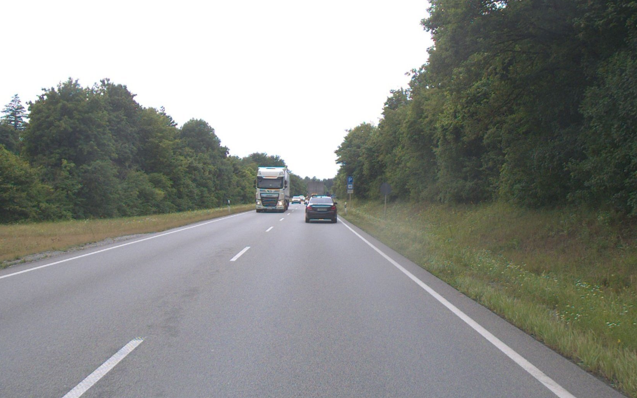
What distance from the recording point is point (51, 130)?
169 ft

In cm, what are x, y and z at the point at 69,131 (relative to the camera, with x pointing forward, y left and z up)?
(4958, 1979, 510)

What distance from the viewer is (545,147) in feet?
60.7

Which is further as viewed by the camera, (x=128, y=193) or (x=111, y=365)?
(x=128, y=193)

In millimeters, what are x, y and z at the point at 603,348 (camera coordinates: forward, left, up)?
(5703, -2617, -1313)

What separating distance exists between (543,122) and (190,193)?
214 ft

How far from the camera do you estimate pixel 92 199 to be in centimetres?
5016

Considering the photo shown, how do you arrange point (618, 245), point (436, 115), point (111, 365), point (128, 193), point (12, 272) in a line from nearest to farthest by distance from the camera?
point (111, 365) < point (12, 272) < point (618, 245) < point (436, 115) < point (128, 193)

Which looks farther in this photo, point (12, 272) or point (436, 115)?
point (436, 115)

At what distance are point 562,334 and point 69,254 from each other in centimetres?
1306

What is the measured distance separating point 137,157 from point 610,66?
198 ft

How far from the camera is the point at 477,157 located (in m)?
29.8

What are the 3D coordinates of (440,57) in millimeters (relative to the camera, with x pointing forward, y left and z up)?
(18016, -3537, 3917)

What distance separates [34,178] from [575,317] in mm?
40968

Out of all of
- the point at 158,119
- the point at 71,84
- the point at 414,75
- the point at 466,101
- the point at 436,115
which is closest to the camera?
the point at 466,101

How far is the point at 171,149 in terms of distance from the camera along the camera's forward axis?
234 ft

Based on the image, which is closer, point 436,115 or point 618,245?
point 618,245

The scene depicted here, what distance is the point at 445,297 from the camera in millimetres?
9476

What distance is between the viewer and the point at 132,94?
238 ft

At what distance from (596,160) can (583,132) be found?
2018 millimetres

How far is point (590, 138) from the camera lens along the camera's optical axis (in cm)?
1589

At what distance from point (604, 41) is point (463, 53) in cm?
543

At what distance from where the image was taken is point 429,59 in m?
19.4
